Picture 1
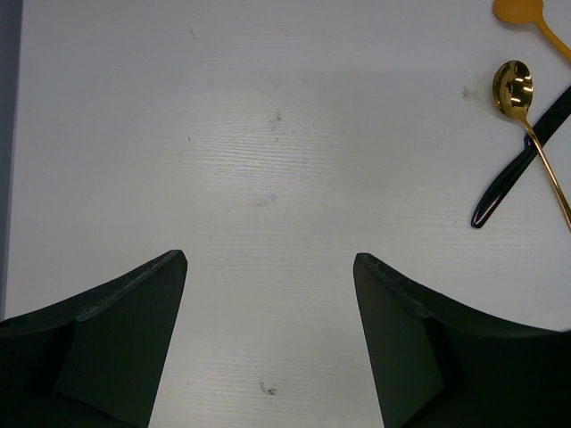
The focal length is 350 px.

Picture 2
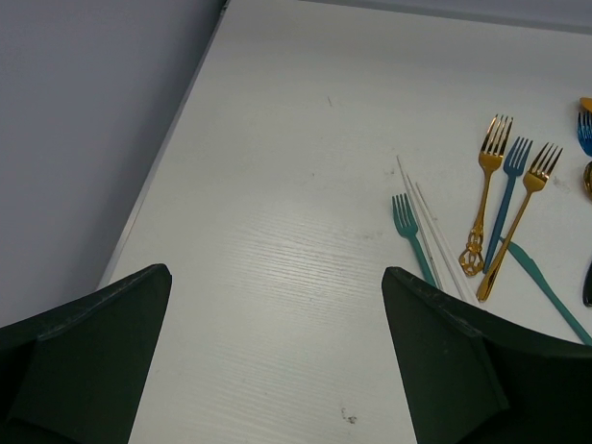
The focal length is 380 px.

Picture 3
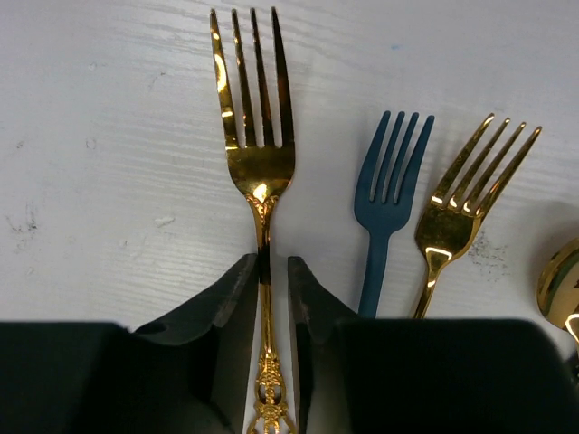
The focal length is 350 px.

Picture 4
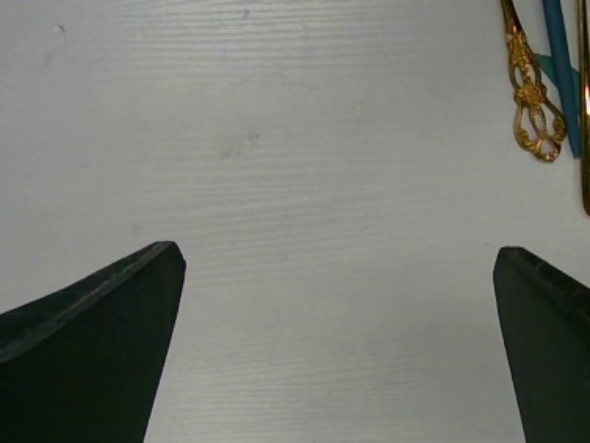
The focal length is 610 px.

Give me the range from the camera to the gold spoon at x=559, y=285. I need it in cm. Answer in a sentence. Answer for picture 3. It's roughly 13.0 centimetres from the lens.
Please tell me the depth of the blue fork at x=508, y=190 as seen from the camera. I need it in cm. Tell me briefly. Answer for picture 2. 43.5 centimetres, roughly.
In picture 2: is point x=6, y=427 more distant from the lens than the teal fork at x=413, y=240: No
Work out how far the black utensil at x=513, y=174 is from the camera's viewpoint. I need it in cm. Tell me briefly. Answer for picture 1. 33.5 centimetres or so.
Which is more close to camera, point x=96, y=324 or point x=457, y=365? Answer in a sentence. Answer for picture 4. Point x=96, y=324 is the nearer one.
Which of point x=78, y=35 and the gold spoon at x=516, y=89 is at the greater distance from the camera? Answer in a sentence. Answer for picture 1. Point x=78, y=35 is further.
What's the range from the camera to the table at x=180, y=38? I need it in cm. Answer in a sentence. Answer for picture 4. It's 30.3 centimetres away.
